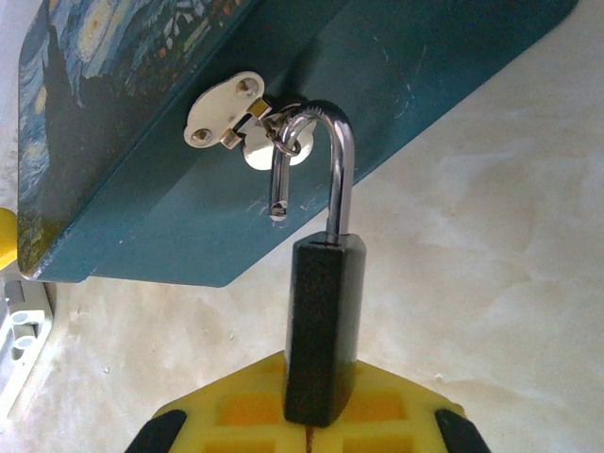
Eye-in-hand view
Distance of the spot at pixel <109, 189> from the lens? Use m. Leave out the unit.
0.090
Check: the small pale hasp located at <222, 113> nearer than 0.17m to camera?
yes
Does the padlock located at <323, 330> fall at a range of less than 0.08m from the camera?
yes
